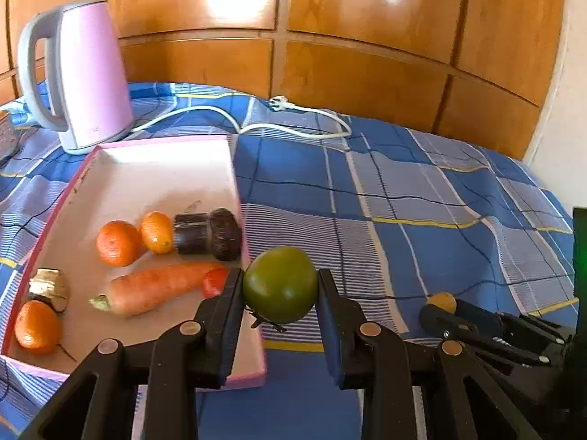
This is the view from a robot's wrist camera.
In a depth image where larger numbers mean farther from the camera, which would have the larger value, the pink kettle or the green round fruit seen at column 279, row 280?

the pink kettle

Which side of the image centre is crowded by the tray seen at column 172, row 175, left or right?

left

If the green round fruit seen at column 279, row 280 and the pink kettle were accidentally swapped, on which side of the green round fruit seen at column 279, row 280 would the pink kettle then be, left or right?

right

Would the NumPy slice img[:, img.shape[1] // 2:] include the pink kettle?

no

